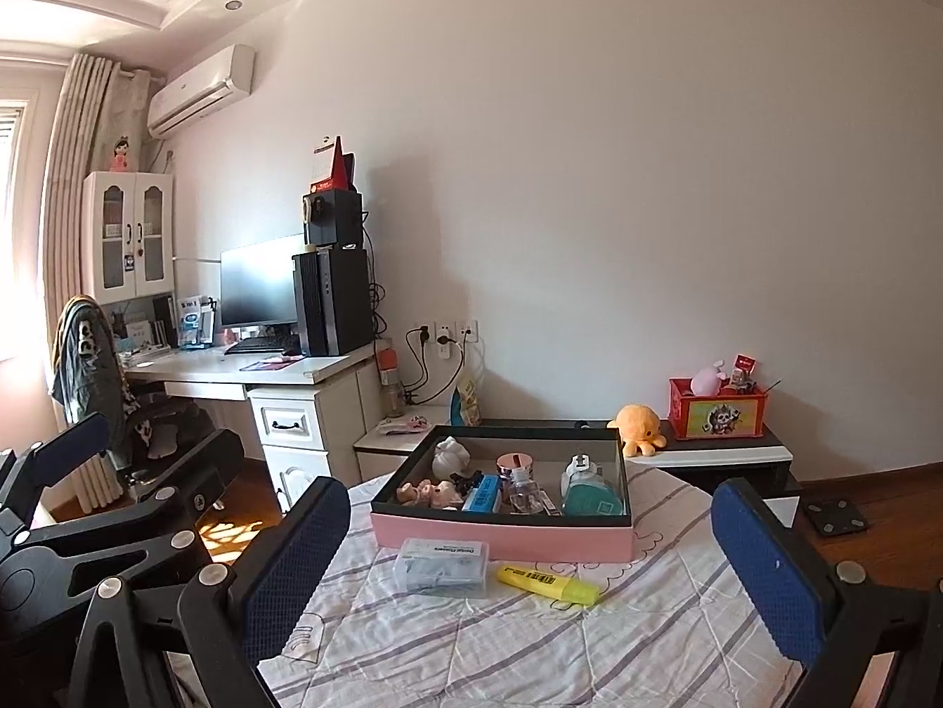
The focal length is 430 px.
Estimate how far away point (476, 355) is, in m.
1.63
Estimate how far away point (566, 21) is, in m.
1.32
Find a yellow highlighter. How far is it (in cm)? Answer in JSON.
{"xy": [568, 590], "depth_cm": 34.7}
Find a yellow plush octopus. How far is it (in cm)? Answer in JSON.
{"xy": [639, 425], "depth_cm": 130.3}
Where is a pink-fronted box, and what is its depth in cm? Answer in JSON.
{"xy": [541, 539], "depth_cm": 40.3}
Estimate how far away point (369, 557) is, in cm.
40.7
